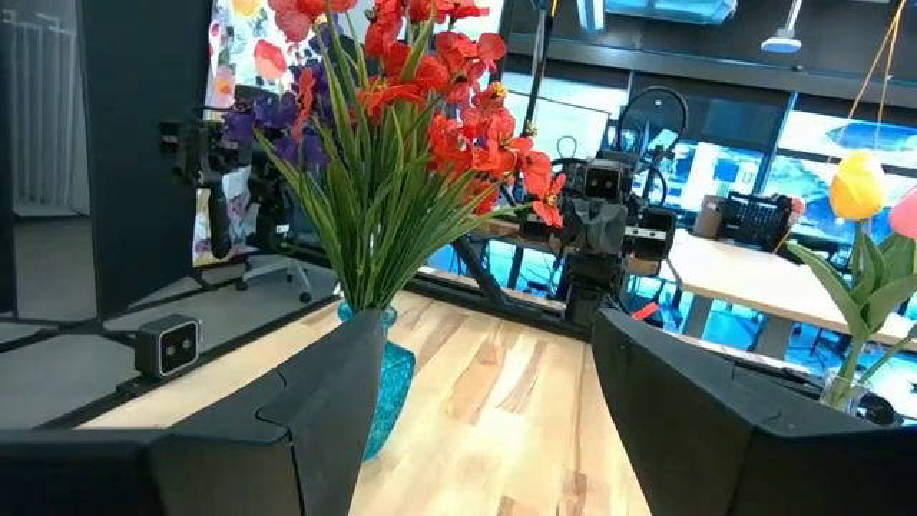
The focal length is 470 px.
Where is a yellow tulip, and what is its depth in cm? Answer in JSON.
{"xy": [857, 185], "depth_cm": 33.0}
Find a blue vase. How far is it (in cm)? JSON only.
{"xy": [396, 377], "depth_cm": 36.6}
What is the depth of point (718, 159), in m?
4.37
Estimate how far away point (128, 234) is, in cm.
222.0
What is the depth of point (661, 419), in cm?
8.3
